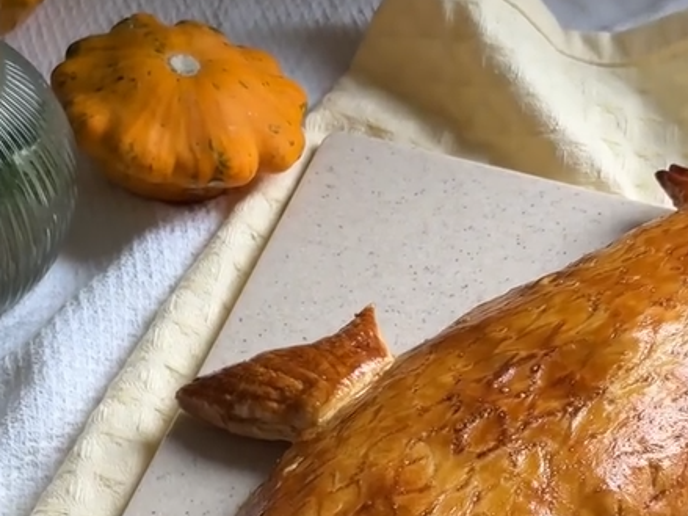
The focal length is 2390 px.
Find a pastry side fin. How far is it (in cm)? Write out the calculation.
Location: (290, 383)
Edges: (190, 414), (387, 350)
Span in the image = sqrt((387 - 190)**2 + (414 - 350)**2) = 207 px
Real span ~ 7.3 cm
Distance from the camera = focal length * real span / span in the image = 2390 * 7.3 / 207 = 84.3 cm
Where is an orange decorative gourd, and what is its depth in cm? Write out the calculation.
Location: (177, 109)
Edges: (52, 80), (303, 137)
Span in the image = sqrt((303 - 52)**2 + (137 - 80)**2) = 257 px
Real span ~ 10.2 cm
Distance from the camera = focal length * real span / span in the image = 2390 * 10.2 / 257 = 94.9 cm
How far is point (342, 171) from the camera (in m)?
0.954
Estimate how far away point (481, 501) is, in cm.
75.4
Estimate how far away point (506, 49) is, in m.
0.999
